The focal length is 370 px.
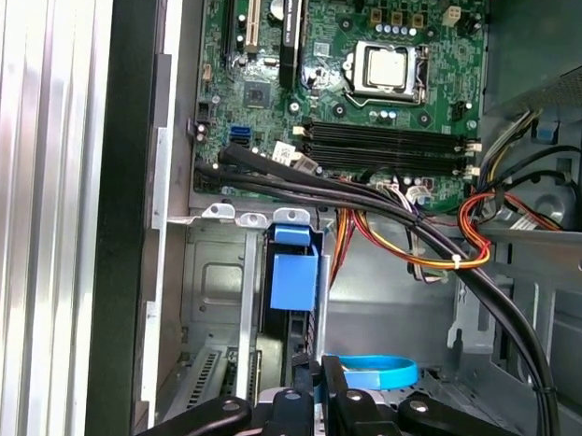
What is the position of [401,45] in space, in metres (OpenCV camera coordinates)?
(0.095, -0.150, 0.319)

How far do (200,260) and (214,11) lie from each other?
0.212m

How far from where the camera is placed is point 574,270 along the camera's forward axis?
21.2 cm

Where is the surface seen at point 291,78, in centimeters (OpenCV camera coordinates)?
(0.1, -10.2, 27.1)

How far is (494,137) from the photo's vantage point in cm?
33.5

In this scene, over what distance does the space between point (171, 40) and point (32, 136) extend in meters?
0.234

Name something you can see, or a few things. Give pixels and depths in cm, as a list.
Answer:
- disk (294, 279): 17.4 cm

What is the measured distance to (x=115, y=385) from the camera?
154 millimetres

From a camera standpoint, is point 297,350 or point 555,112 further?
point 555,112

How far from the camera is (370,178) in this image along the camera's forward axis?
30.1cm

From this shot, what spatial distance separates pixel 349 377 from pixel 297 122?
217 mm

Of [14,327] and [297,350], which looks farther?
[14,327]

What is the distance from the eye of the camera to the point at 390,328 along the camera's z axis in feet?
1.107

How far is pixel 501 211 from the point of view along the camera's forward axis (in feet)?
0.987

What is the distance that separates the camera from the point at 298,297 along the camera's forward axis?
17.4 centimetres

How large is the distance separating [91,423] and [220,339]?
0.572ft

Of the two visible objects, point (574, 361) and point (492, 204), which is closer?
point (574, 361)

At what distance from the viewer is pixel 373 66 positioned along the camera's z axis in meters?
0.316
